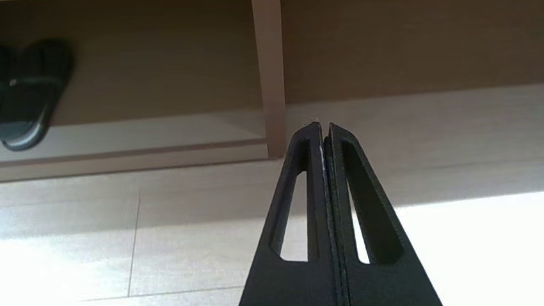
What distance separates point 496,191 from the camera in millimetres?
779

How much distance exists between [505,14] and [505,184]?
48.9 cm

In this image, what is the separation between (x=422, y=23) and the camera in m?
1.018

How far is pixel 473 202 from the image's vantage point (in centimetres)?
77.0

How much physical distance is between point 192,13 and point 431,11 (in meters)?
0.590

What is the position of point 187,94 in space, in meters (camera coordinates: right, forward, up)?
(-0.171, 0.854, 0.119)

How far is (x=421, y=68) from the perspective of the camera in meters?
0.945

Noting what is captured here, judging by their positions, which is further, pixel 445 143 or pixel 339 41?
pixel 339 41

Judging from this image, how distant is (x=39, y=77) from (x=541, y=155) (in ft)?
3.358

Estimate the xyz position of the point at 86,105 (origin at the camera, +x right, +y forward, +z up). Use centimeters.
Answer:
(-37.3, 85.3, 9.5)

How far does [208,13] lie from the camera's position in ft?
3.189

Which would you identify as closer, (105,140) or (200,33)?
(105,140)

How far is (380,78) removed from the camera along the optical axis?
939 millimetres

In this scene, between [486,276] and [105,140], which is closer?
[486,276]

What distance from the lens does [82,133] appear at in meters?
0.820

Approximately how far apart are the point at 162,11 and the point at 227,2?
0.152 meters

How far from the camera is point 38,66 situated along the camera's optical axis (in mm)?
873

